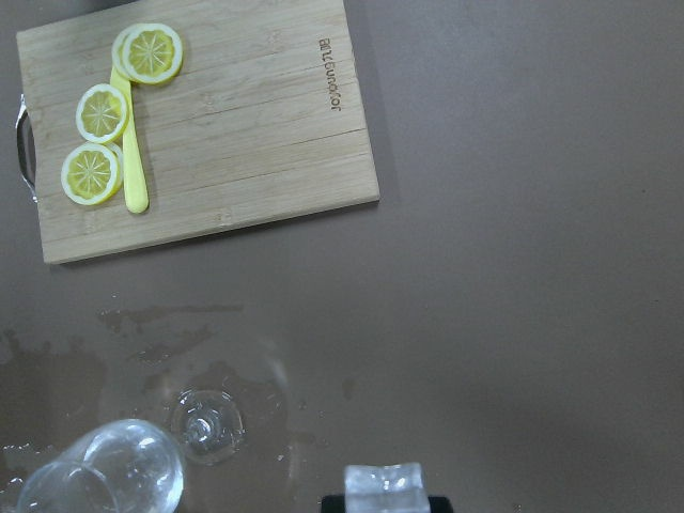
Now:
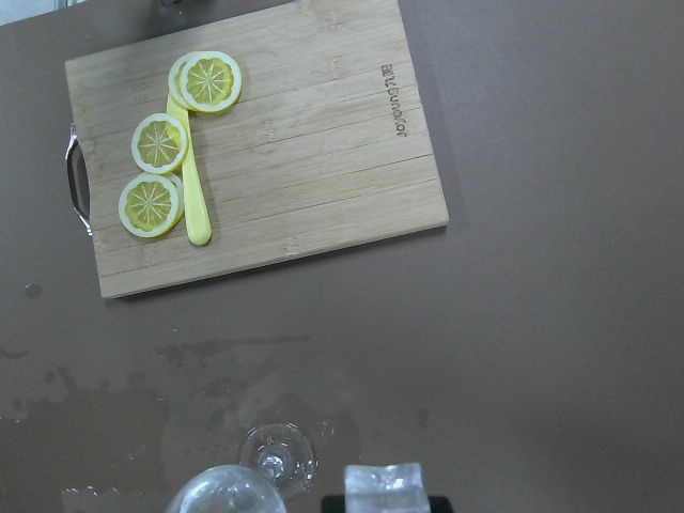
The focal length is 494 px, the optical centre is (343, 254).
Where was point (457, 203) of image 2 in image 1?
[391, 179]
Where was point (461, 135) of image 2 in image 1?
[397, 111]
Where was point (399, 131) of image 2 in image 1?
[333, 106]
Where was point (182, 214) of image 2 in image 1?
[121, 183]
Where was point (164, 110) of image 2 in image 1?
[107, 81]
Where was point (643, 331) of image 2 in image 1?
[568, 310]
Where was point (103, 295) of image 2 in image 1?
[45, 260]
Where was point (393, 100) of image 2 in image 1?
[329, 75]
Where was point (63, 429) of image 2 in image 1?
[7, 388]
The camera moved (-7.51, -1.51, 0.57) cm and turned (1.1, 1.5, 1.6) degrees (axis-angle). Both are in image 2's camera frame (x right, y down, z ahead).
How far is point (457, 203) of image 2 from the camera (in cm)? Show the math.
In image 1: (391, 179)
Lens distortion: small
Without the rotation = (391, 179) rotated by (-1.1, -1.5, -1.6) degrees = (376, 188)
Disparity in x = 376 - 457 = -81 px
Pixels from centre = 376 - 343 = 33 px
Depth = (focal length · move right - pixels from centre · move ahead) / disparity = (494 · (-7.51) - 33 · 0.57) / (-81) = (-3709.94 - 18.81) / (-81) = -3728.75 / (-81) = 46.0 cm
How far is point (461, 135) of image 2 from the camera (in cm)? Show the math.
In image 1: (397, 111)
Lens distortion: small
Without the rotation = (397, 111) rotated by (-1.1, -1.5, -1.6) degrees = (380, 120)
Disparity in x = 380 - 461 = -81 px
Pixels from centre = 380 - 343 = 37 px
Depth = (focal length · move right - pixels from centre · move ahead) / disparity = (494 · (-7.51) - 37 · 0.57) / (-81) = (-3709.94 - 21.09) / (-81) = -3731.03 / (-81) = 46.1 cm
